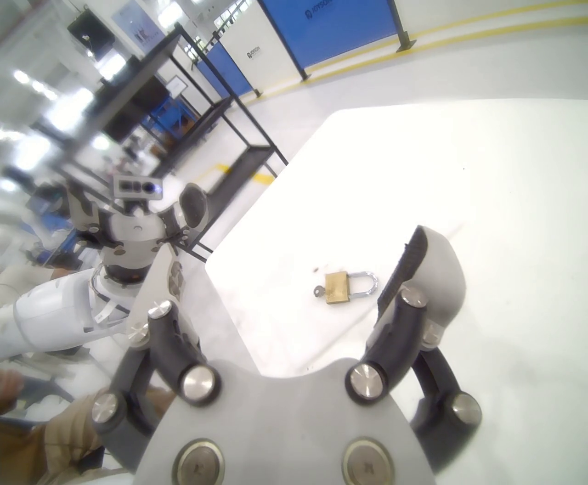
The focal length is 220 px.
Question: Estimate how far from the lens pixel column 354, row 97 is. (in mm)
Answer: Around 1854 millimetres.

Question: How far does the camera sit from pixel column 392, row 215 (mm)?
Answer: That's 346 millimetres.

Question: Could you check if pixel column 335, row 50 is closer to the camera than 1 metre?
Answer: No.

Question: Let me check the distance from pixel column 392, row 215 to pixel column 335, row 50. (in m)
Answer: I get 2.583 metres.

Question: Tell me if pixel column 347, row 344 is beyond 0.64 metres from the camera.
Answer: No.

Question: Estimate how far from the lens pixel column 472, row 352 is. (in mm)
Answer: About 204 millimetres.

